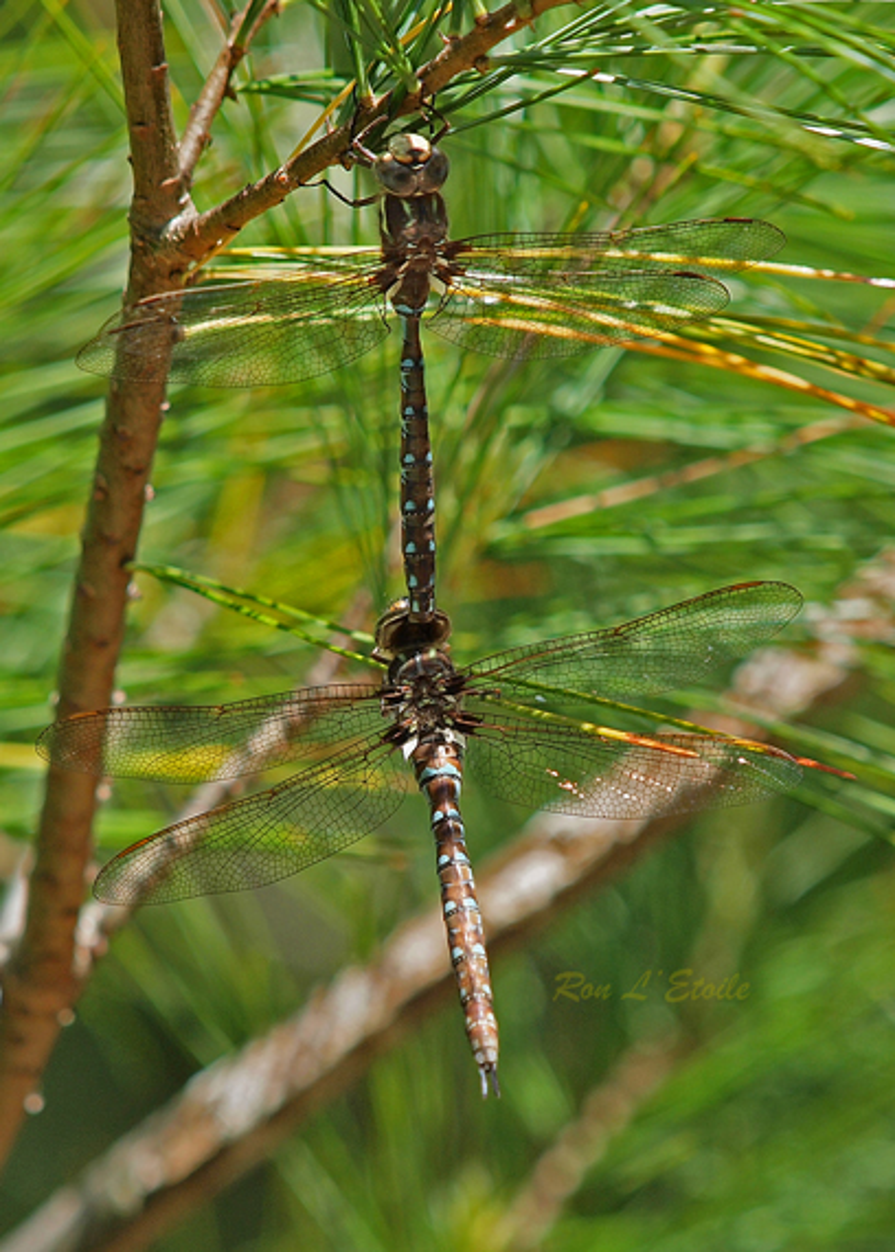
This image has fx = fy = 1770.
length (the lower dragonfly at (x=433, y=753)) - 86 millimetres
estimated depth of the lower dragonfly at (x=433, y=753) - 210 millimetres
